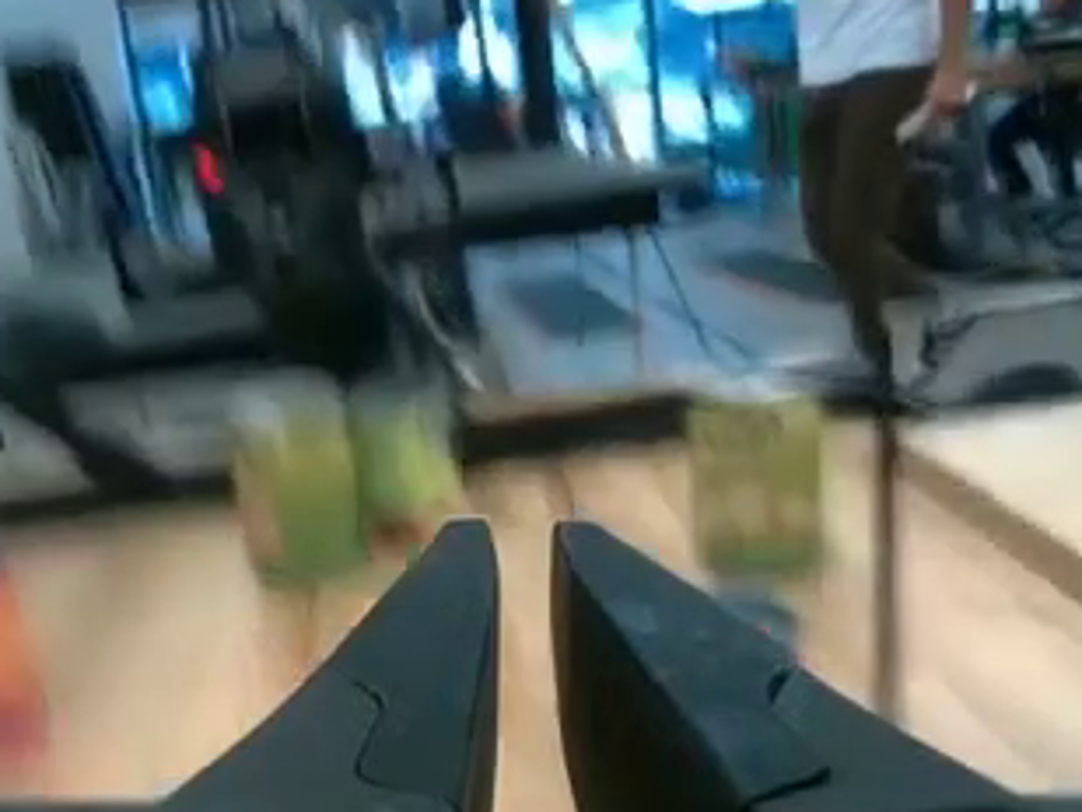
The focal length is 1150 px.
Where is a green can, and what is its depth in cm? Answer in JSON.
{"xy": [758, 425], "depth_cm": 54.6}
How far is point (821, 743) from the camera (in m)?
0.064
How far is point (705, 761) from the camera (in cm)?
6.8
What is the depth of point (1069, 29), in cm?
488.2
